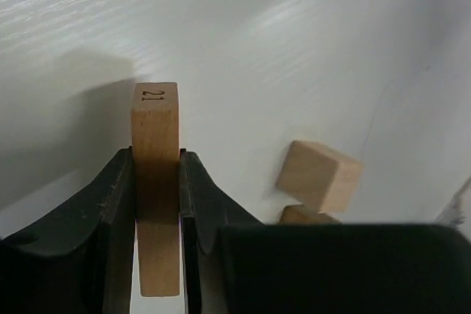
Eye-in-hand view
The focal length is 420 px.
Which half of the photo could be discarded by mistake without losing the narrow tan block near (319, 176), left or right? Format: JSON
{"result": "left"}
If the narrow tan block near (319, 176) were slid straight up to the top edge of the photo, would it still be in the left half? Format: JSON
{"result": "no"}
